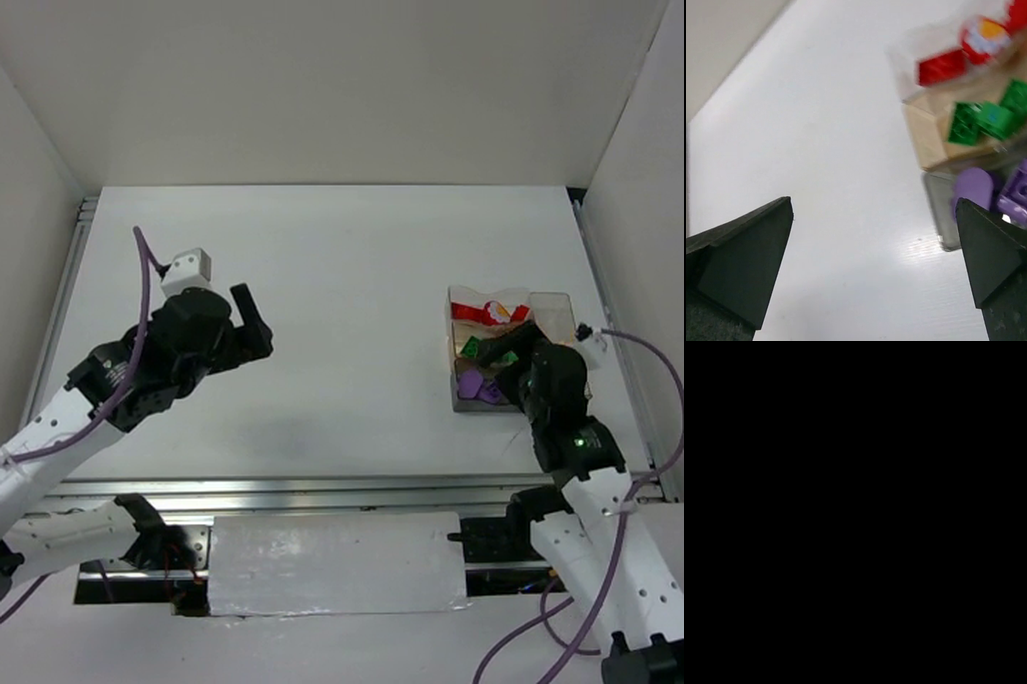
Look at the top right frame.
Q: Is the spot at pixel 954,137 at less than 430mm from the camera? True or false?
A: True.
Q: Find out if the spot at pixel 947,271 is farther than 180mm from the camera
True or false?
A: True.
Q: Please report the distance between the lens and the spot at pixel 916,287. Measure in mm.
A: 344mm.
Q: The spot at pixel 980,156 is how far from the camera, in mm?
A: 265mm.
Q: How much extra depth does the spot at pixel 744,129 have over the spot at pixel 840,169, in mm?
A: 238mm.
